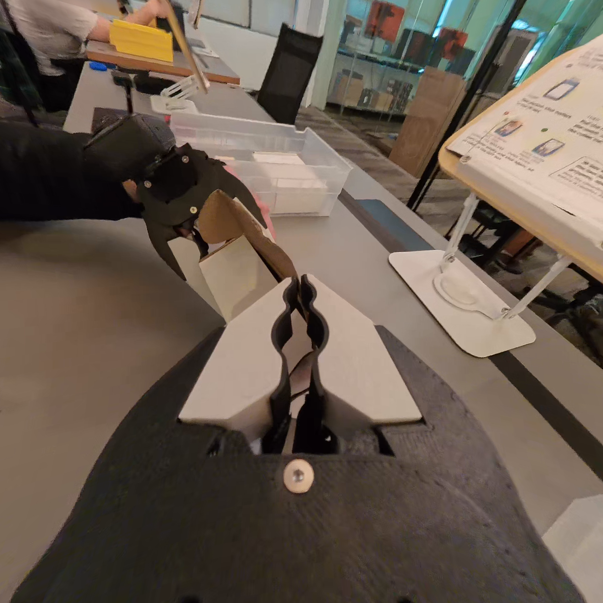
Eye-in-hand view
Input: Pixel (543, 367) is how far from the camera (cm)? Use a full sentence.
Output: The z-distance from the camera to pixel (543, 367) is 36.1 cm.
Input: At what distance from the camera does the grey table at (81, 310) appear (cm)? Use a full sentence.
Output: Measured from the camera, the grey table at (81, 310) is 27.6 cm away.
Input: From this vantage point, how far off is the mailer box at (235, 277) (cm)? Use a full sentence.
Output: The camera sees the mailer box at (235, 277) at a depth of 21.1 cm.
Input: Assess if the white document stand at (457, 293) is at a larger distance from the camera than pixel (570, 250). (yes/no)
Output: Yes
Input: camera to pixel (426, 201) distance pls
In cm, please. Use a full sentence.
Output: The estimated depth of pixel (426, 201) from the camera is 273.3 cm.
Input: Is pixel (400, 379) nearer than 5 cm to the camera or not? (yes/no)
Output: No
